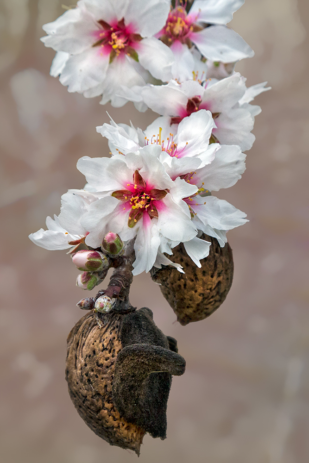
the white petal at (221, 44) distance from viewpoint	0.19 meters
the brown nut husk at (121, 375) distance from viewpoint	0.16 meters
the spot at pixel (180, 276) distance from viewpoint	0.18 meters
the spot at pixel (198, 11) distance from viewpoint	0.19 meters
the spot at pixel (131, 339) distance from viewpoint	0.17 meters
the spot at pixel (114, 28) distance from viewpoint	0.18 meters
